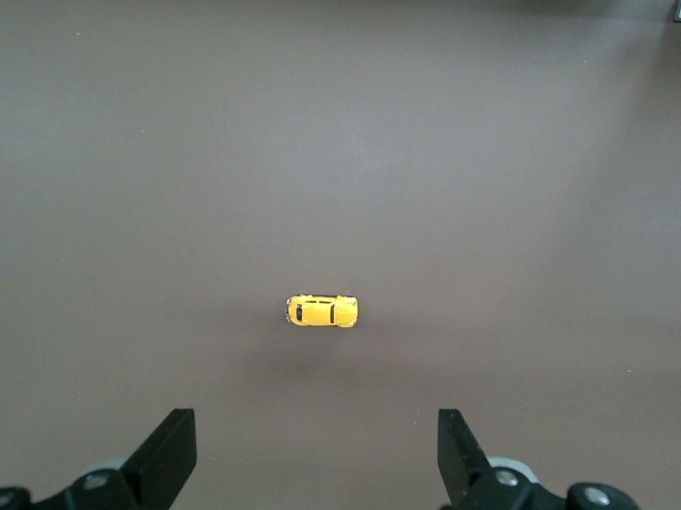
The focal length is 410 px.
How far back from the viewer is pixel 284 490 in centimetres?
68.2

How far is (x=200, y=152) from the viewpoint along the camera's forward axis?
62.9cm

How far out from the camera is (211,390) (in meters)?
0.67

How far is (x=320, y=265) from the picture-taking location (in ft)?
2.11

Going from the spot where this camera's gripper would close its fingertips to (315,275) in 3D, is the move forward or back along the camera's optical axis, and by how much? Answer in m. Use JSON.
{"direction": "forward", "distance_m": 0.481}

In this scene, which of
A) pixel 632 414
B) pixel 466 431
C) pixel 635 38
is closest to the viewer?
pixel 466 431

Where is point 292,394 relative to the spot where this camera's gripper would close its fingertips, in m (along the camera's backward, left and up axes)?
(-0.501, 0.073, -0.156)

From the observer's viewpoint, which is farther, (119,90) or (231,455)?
(231,455)

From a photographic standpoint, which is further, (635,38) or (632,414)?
(632,414)

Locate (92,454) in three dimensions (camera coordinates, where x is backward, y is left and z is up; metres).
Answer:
(-0.682, 0.420, -0.325)

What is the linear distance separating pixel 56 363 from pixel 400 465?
1.924 feet

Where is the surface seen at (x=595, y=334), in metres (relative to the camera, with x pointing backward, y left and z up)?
(-0.645, -0.397, -0.118)

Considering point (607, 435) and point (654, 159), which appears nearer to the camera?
point (654, 159)

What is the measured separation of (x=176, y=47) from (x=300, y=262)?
374 millimetres

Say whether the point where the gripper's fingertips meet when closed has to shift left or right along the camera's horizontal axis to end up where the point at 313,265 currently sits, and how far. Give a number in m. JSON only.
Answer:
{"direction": "left", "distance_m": 0.037}

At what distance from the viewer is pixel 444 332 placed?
65.0 centimetres

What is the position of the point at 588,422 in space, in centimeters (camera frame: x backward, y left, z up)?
(-66.0, -39.6, -26.3)

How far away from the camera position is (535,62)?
0.61 meters

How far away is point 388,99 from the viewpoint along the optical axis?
61.5cm

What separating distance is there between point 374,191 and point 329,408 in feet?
1.16

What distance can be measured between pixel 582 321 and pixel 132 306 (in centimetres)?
71.3

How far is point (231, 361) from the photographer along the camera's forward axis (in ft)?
2.17

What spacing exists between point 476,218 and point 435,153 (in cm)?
11.7

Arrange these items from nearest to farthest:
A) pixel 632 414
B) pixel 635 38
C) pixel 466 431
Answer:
pixel 466 431, pixel 635 38, pixel 632 414

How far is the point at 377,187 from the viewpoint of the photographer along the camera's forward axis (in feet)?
2.06

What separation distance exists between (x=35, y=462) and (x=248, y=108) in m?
0.68

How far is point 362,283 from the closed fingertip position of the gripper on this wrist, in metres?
0.48
